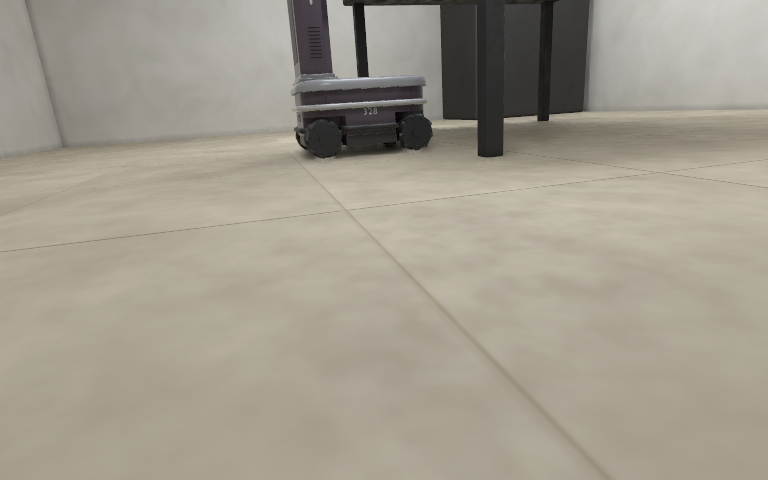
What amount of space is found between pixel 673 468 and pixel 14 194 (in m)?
1.41

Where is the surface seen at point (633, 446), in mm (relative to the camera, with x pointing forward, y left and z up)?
(199, -110, -91)

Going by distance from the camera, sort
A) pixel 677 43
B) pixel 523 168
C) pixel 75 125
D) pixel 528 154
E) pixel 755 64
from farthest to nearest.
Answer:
pixel 75 125, pixel 677 43, pixel 755 64, pixel 528 154, pixel 523 168

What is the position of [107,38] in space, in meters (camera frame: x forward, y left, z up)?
(3.461, 2.119, 1.545)

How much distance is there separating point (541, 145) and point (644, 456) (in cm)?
137.5

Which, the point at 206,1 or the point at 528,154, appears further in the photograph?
the point at 206,1

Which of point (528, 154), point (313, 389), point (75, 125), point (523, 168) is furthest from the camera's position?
point (75, 125)

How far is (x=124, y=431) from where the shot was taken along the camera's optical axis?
9.07 inches

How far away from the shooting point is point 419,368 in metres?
0.27

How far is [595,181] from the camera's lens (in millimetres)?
801

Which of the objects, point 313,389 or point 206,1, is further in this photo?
point 206,1

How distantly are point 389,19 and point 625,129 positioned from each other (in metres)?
2.77

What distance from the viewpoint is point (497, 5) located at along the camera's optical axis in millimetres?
1127

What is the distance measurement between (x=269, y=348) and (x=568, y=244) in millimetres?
327

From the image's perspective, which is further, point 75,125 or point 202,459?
point 75,125

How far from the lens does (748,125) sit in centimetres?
166.9

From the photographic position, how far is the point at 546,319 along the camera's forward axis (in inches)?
12.49

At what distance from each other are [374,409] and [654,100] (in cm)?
379.6

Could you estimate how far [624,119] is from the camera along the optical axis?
2503 mm

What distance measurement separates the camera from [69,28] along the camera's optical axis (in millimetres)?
3381

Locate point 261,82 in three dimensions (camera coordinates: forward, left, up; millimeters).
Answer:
(3830, 1039, 1336)

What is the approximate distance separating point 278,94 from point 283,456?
4.02 metres

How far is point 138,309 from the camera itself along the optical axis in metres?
0.38
